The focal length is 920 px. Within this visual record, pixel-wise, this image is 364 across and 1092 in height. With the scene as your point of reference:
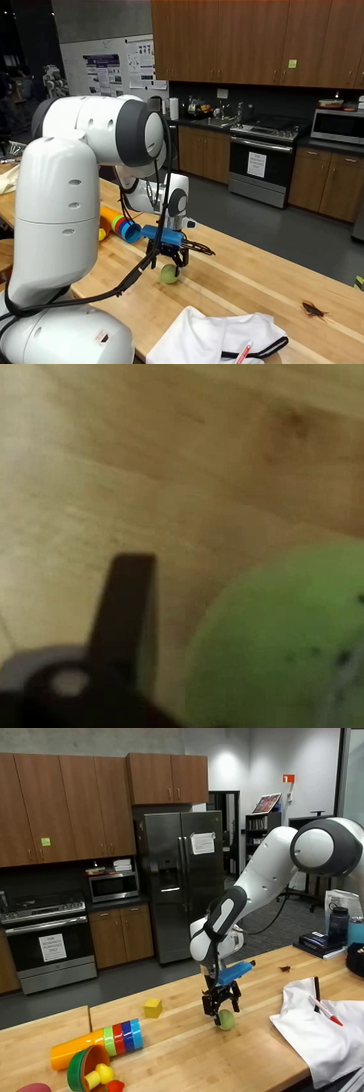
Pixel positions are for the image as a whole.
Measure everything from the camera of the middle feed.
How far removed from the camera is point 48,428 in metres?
0.21

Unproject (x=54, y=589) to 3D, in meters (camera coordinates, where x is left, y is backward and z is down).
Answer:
(0.029, -0.215, 0.010)

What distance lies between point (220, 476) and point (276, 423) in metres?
0.02

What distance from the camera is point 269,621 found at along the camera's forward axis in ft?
0.55

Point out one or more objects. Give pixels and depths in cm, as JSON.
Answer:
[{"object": "tennis ball", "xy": [359, 690], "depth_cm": 15.8}]

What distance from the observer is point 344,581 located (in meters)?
0.17

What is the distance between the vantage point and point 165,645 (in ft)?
0.71

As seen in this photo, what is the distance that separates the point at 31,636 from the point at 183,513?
45 mm

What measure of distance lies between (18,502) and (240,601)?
2.56 inches

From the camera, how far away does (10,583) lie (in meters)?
0.22

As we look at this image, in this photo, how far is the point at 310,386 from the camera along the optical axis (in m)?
0.21

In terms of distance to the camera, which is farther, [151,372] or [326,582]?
[151,372]

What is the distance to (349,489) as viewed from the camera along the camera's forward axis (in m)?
0.21

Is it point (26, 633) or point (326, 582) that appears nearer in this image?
point (326, 582)

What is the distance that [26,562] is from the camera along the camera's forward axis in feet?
0.71

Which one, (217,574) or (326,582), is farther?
(217,574)

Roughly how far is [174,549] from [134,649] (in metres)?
0.09

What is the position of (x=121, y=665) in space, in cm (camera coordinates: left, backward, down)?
(0.8, -12.4, 1.6)
